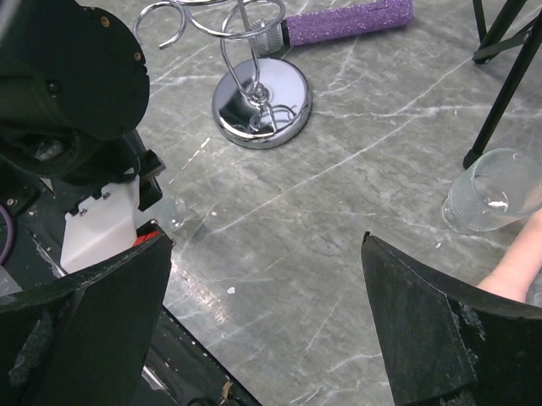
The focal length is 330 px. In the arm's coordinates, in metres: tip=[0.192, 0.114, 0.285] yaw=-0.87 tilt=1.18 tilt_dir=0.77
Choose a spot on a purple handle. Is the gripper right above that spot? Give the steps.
Purple handle: at (347, 20)
Spot straight below the gripper: (312, 280)
Offset right in the picture ≈ 0.064 m
Offset up in the picture ≈ 0.366 m
Picture right, in the arm's axes = (cos(yaw), sin(yaw)) = (cos(-0.87), sin(-0.87)) = (0.645, -0.764)
Picture up, in the arm's axes = (-sin(yaw), cos(yaw)) = (0.764, 0.645)
Move = offset right × picture right + offset up × picture up = 0.064 × (0.645, -0.764) + 0.366 × (0.764, 0.645) = (0.321, 0.187) m
Goal = tip + move = (0.192, 0.114) + (0.321, 0.187) = (0.513, 0.301) m
Length of the move = √(0.321² + 0.187²) = 0.371 m
Lined up (within 0.02 m)? 0.371 ≥ 0.02, so no
